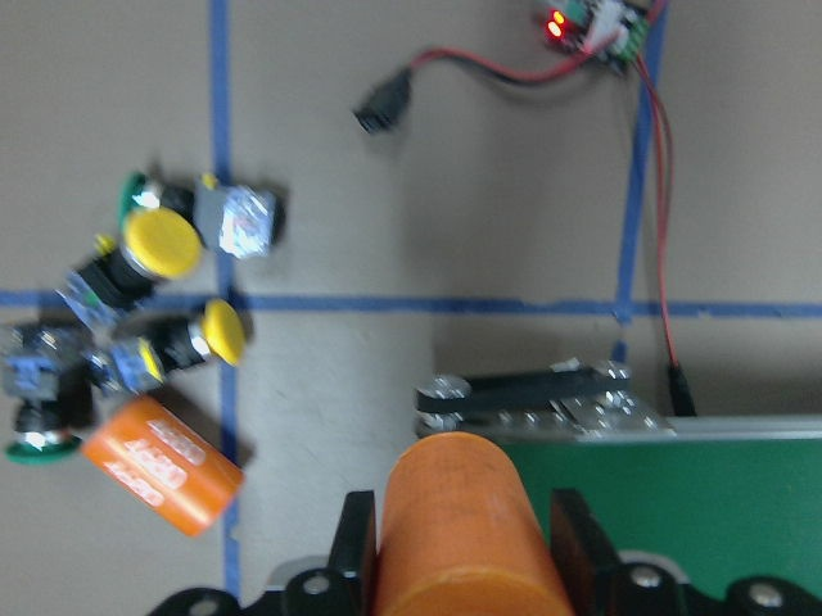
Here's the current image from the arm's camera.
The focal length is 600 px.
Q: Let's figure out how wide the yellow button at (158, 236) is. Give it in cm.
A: About 3.8cm.
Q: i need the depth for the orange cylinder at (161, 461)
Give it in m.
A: About 0.324m.
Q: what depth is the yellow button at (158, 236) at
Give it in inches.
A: About 11.4in.
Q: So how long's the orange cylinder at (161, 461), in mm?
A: About 77mm.
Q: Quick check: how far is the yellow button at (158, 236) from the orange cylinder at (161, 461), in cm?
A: About 12.4cm.
